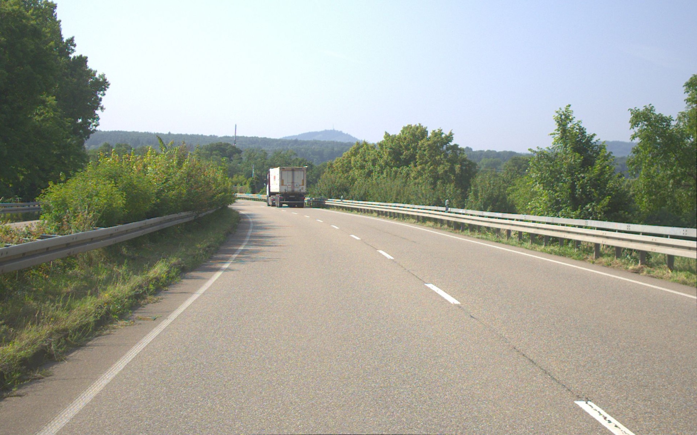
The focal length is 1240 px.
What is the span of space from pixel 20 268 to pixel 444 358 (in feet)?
16.6

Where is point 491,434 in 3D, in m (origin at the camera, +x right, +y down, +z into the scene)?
(0.93, 1.41, 7.97)

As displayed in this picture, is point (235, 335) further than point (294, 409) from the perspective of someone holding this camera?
Yes

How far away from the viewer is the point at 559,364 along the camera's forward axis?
11.2 metres

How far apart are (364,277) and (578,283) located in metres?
3.82

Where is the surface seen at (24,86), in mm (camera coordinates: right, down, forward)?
(-20276, -7965, 78311)

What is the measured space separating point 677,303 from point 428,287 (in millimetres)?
4213

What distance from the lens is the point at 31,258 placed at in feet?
46.8

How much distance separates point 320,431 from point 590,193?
1439 inches

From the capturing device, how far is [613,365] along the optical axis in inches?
438

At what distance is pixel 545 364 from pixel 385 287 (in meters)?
8.71

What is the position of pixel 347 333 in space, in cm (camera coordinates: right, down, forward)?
(2, 130, 1347)

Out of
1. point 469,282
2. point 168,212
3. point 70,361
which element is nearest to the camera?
point 70,361

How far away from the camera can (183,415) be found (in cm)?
860

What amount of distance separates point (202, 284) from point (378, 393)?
11.0 meters

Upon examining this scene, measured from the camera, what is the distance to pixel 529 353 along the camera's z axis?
11902 millimetres

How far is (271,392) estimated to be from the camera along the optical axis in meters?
9.56

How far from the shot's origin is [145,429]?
319 inches

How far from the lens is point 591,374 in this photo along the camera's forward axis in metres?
10.5

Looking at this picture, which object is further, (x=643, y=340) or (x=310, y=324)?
(x=310, y=324)

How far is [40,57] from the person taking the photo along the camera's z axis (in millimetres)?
78825

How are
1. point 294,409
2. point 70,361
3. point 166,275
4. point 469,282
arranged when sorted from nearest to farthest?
point 294,409 < point 70,361 < point 166,275 < point 469,282

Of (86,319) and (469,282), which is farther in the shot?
(469,282)
